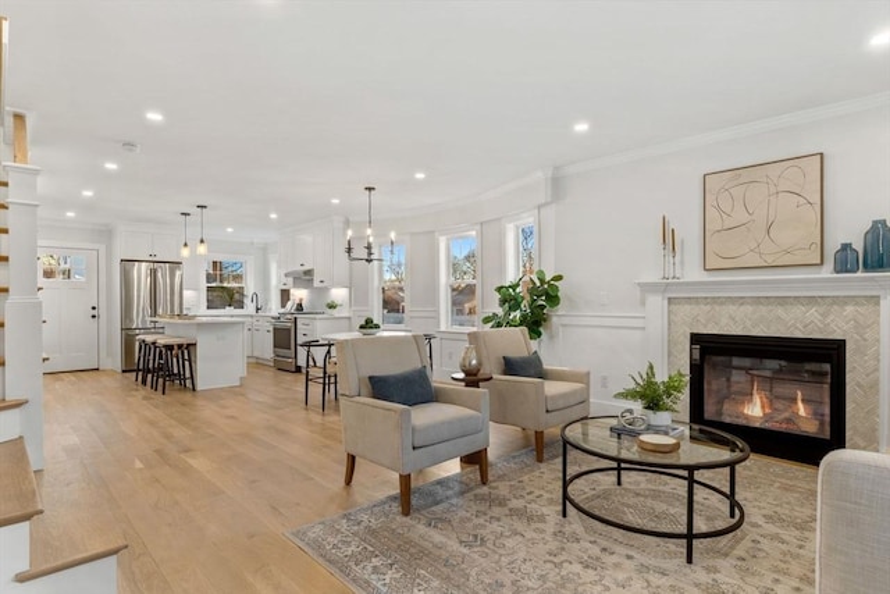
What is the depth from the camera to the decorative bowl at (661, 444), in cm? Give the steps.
Edge pixels: (637, 442), (680, 445)
True size across the line of sight ≈ 21.9 cm
Size in the image = √((680 - 637)² + (445 - 442)²) = 43 px
Focal length ≈ 480 px
Depth = focal length · true size / size in the image = 480 · 21.9 / 43 = 244.5 cm
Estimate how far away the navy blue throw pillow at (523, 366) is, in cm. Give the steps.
Edge pixels: (503, 367), (543, 365)
True size across the line of sight ≈ 33.1 cm
Size in the image = √((543 - 503)² + (367 - 365)²) = 40 px
Depth = focal length · true size / size in the image = 480 · 33.1 / 40 = 397.2 cm
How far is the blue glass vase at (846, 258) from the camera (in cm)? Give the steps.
Edge pixels: (845, 242), (845, 273)
True size across the line of sight ≈ 21.8 cm
Size in the image = 273 - 242 = 31 px
Depth = focal length · true size / size in the image = 480 · 21.8 / 31 = 337.5 cm
